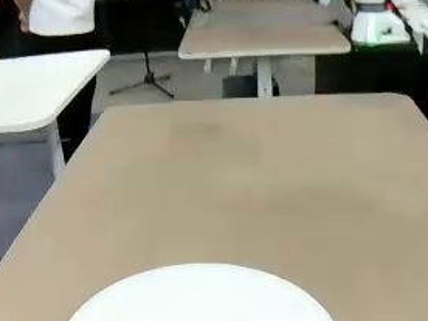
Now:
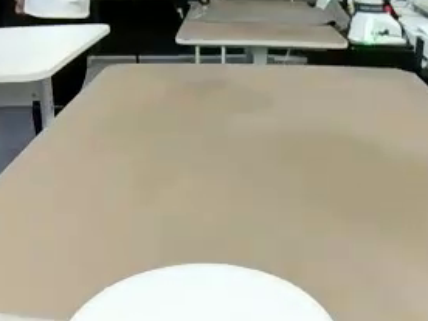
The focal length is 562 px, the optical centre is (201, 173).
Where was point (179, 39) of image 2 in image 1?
[181, 54]
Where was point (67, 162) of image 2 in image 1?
[65, 242]
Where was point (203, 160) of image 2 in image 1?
[194, 233]
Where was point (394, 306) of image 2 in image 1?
out of view
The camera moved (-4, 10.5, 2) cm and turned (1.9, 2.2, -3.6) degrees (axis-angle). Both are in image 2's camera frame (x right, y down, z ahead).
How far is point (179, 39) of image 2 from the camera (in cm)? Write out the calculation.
Same point in image 1: (181, 54)
Lens distortion: small
With the camera's turn undone = (181, 54) rotated by (-1.9, -2.2, 3.6) degrees = (166, 71)
Shift in y = 71 - 39 = 32 px
Pixels from centre = 71 - 173 = -102 px
Depth = (focal length · move down - pixels from centre · move ahead) / shift = (562 · 10.5 - (-102) · 2) / 32 = (5901 - (-204)) / 32 = 6105 / 32 = 190.8 cm
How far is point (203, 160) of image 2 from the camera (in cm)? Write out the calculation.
Same point in image 1: (194, 233)
Lens distortion: small
With the camera's turn undone = (194, 233) rotated by (-1.9, -2.2, 3.6) degrees = (168, 251)
Shift in y = 251 - 160 = 91 px
Pixels from centre = 251 - 173 = 78 px
Depth = (focal length · move down - pixels from centre · move ahead) / shift = (562 · 10.5 - 78 · 2) / 91 = (5901 - 156) / 91 = 5745 / 91 = 63.1 cm
